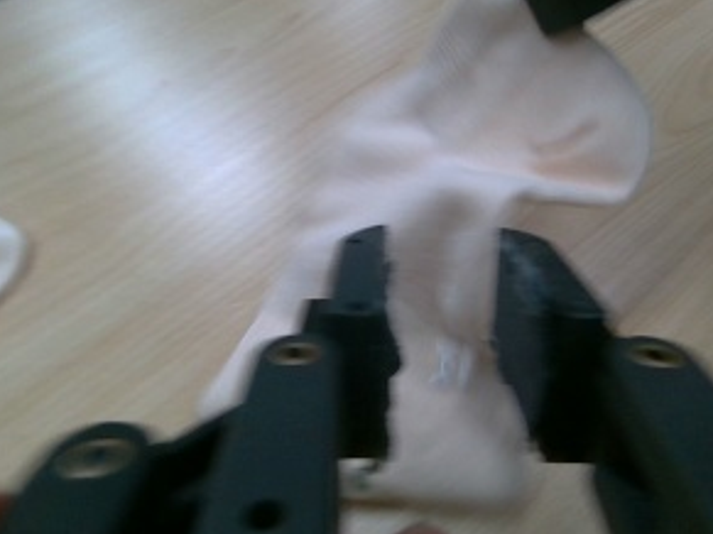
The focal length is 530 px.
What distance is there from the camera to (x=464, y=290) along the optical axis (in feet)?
0.503

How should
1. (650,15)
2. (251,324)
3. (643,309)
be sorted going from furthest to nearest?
(650,15)
(251,324)
(643,309)

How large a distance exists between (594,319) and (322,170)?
165mm

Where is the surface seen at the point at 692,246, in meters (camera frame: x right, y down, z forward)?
(0.108, -0.007, 0.164)

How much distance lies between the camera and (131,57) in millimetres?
327

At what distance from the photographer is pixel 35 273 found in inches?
8.61

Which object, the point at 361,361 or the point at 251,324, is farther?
the point at 251,324

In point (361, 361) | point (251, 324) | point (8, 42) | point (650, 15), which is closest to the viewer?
point (361, 361)

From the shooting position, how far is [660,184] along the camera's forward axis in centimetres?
18.3

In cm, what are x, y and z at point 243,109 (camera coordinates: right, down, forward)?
(-5.5, -7.8, 26.6)

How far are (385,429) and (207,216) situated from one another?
0.517ft

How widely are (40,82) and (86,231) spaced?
15.7 cm

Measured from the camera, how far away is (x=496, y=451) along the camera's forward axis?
0.138 meters

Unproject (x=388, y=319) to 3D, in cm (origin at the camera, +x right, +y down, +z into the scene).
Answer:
(0.5, 0.8, 8.1)

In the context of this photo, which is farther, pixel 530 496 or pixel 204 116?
pixel 204 116

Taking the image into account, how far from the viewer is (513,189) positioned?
0.151 metres

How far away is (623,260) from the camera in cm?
16.6

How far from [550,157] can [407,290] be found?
0.189 ft

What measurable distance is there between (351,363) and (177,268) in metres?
0.142

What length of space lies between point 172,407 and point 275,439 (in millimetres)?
120

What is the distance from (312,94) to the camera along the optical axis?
26.3 centimetres

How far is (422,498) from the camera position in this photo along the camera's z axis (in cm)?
13.5

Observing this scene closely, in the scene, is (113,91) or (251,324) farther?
(113,91)
